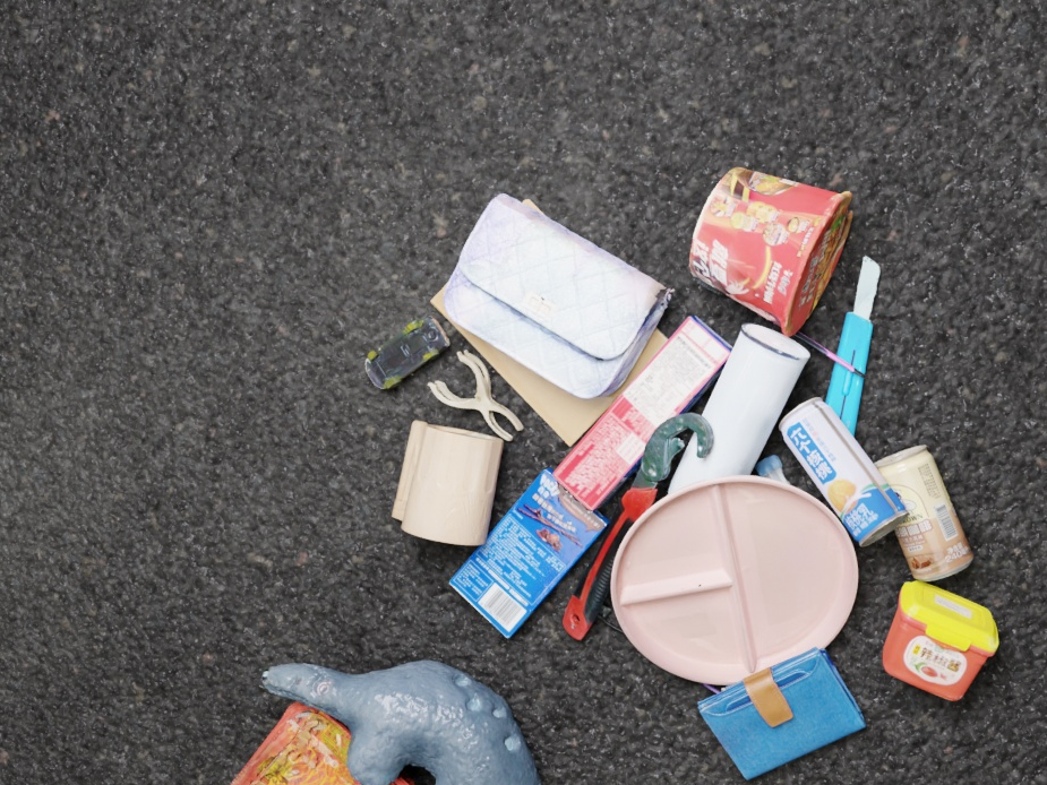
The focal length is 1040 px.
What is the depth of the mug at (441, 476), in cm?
102.9
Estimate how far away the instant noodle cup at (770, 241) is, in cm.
94.2
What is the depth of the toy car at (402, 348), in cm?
105.1
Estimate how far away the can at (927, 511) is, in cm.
96.0
